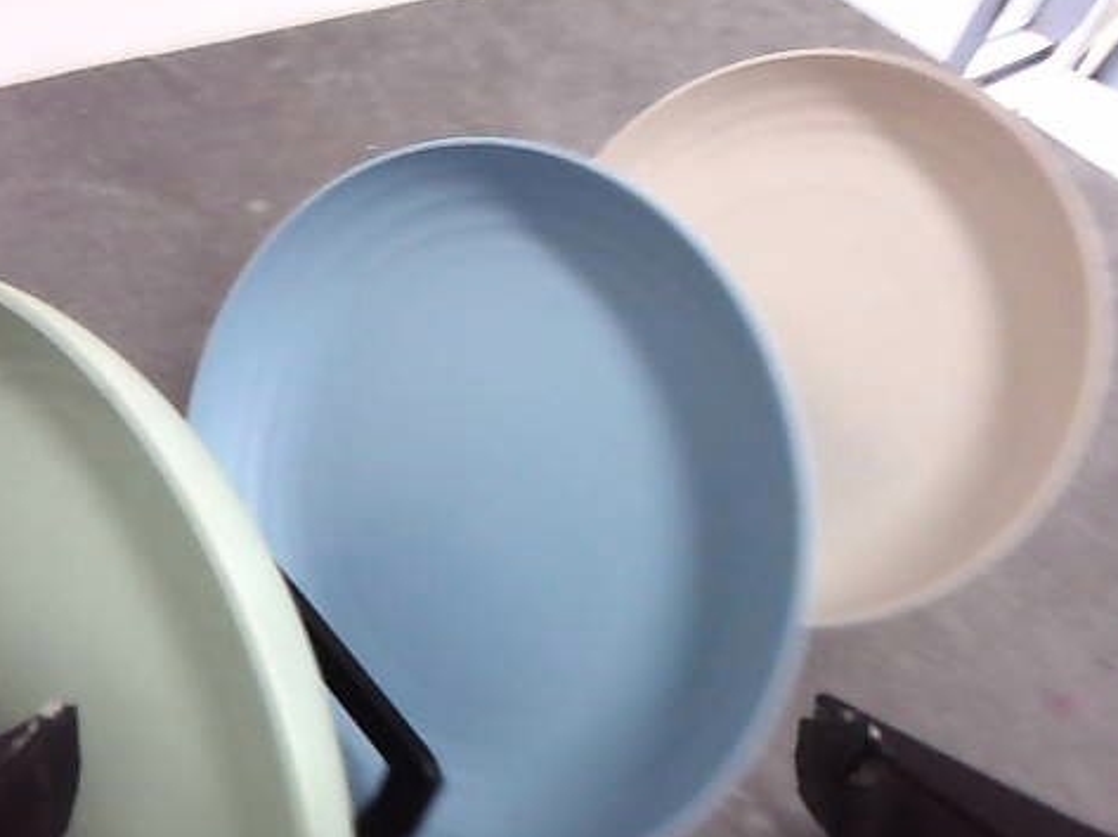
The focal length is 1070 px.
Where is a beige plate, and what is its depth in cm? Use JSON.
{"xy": [878, 306], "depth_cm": 39.0}
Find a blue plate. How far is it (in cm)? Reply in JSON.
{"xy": [499, 495], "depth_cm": 31.4}
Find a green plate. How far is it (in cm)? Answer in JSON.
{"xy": [3, 613], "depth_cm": 25.2}
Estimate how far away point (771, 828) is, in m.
0.38
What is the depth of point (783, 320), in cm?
40.7
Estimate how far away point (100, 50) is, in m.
0.59
